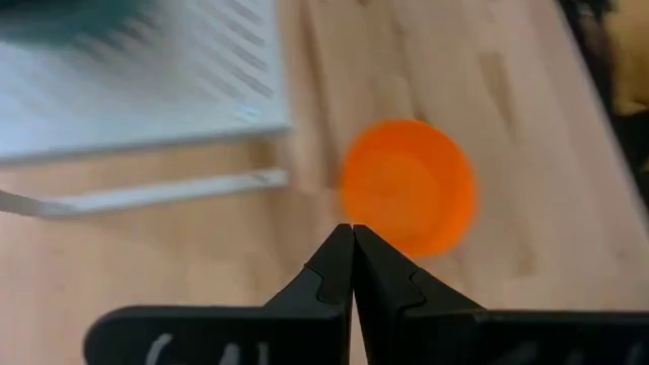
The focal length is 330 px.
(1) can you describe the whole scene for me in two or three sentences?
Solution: a black gripper is pointing down over a light wooden surface with a round orange dish on it. to the left there's a white slotted rack with something blurry and teal on it, and a long thin pale utensil-like object lies just below the rack. the picture is fairly blurry overall.
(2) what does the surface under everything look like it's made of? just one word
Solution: wood
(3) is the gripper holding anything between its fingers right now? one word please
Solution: no
(4) i need the depth for the point seen at (408, 188)
Solution: 32.2 cm
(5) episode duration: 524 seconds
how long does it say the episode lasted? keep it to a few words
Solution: 524 seconds
(6) Is the spot at (269, 208) in excess of 21 cm from the lens?
Solution: yes
